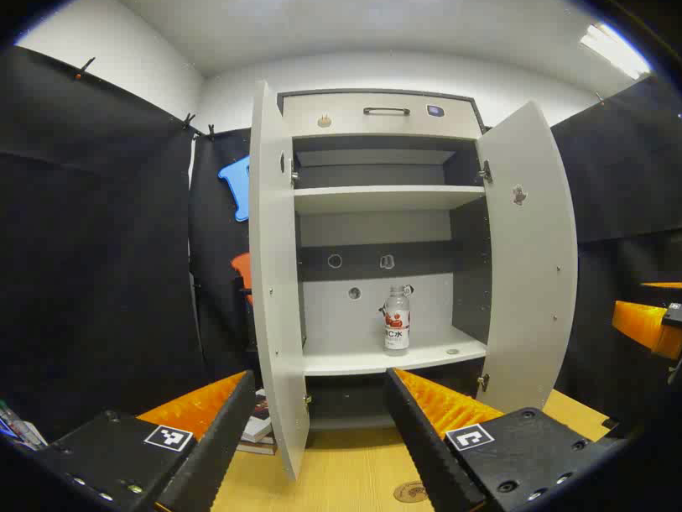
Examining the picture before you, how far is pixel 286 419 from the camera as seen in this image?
12.75 inches

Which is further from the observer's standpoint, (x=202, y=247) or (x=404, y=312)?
(x=202, y=247)

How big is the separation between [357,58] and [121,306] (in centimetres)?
227.1

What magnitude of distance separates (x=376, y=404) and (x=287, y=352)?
43.1 cm

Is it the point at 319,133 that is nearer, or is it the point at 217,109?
the point at 319,133

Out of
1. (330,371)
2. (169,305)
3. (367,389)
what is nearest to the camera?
(330,371)

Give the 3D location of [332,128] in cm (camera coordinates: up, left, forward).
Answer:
(33.0, 1.4, 54.7)

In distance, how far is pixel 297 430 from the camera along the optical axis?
0.39 metres

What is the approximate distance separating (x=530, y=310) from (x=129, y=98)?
4.438ft

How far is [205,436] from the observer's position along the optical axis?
0.237 feet

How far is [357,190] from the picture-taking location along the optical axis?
0.56 m

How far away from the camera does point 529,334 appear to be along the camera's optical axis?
1.335 feet

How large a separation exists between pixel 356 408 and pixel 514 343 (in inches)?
17.75

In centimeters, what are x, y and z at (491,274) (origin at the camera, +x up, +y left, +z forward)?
(-5.1, -36.6, 57.4)

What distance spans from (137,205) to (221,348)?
79.0 centimetres

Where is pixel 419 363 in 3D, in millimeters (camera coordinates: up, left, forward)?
(-276, -181, 547)

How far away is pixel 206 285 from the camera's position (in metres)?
1.06

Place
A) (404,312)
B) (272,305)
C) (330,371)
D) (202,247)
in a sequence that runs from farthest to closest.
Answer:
(202,247) > (404,312) > (330,371) > (272,305)

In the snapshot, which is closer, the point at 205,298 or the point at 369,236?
the point at 369,236

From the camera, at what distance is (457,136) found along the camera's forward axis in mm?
556

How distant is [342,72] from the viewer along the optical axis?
4.962ft

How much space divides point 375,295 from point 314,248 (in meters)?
0.24

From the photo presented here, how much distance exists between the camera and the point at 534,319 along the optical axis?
15.73 inches
